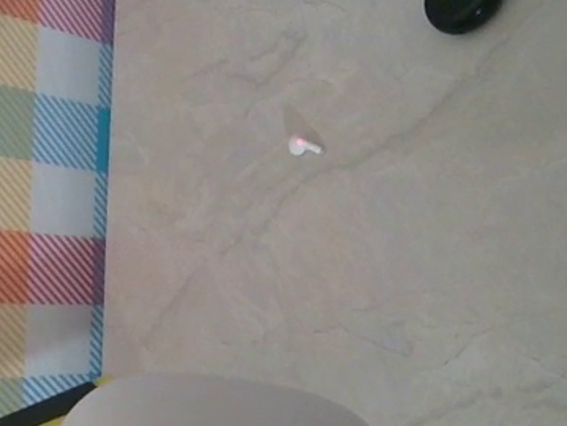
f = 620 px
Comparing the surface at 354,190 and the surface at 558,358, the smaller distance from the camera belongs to the surface at 558,358.
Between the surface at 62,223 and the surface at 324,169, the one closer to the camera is the surface at 324,169.
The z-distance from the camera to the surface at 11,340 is 0.690 m.
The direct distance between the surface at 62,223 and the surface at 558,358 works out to 0.590 m.
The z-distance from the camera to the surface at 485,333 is 0.380 m.
